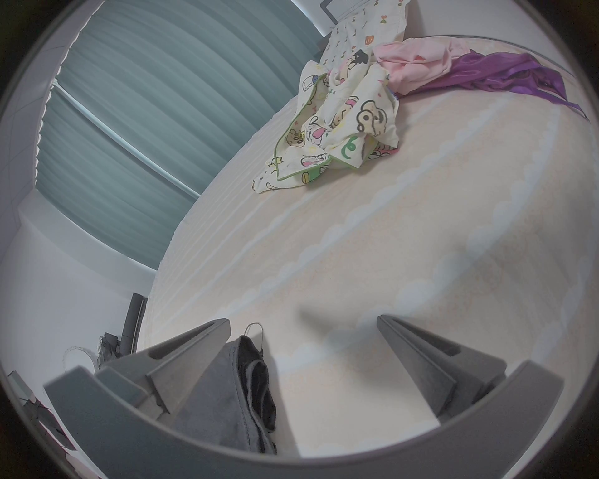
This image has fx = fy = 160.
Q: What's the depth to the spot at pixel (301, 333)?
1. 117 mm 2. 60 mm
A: 1
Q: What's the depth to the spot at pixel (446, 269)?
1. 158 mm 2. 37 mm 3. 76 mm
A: 3
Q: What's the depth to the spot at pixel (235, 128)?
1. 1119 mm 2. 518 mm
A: 1
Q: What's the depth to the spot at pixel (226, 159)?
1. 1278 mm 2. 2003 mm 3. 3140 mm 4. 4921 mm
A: 1
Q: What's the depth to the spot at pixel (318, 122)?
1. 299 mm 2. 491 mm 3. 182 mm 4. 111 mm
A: 3
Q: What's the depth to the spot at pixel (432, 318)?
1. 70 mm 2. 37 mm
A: 1
